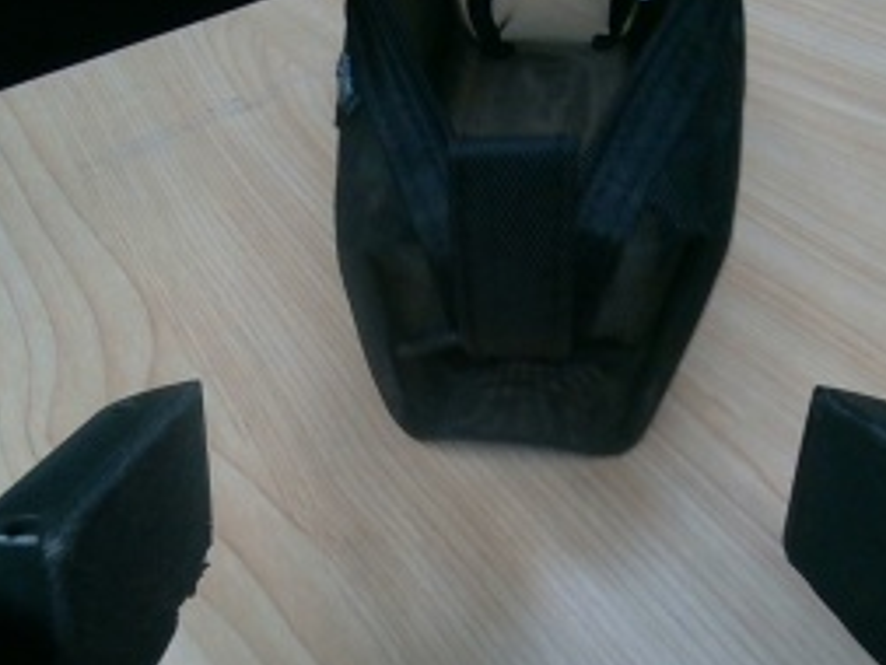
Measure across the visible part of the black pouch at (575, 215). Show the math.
True span ≈ 6.9 cm
Edges: (337, 215), (730, 215)
Span in the image = 730 - 337 = 393 px
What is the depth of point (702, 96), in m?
0.134
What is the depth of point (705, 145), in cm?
13.1
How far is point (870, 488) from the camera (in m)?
0.083
